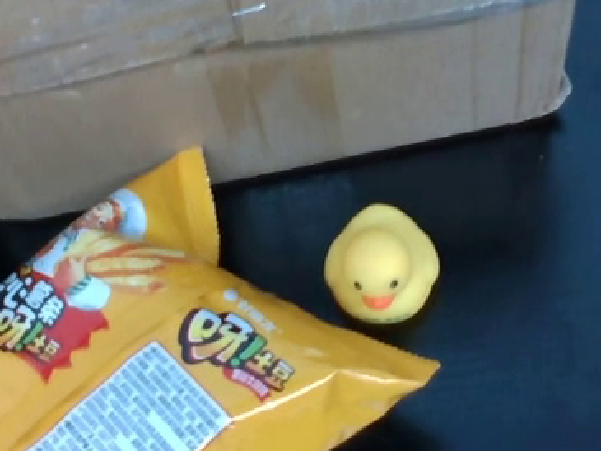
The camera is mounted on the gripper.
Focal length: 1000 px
Query: Distance of the spot at (554, 423) from the lens?
Result: 399 millimeters
Query: Camera-to-spot at (596, 0) range?
Result: 513 millimeters
Query: Range to the spot at (262, 298)?
Result: 387 millimeters
Query: Estimate how far from the lens the spot at (104, 155) is.
Result: 445 millimeters
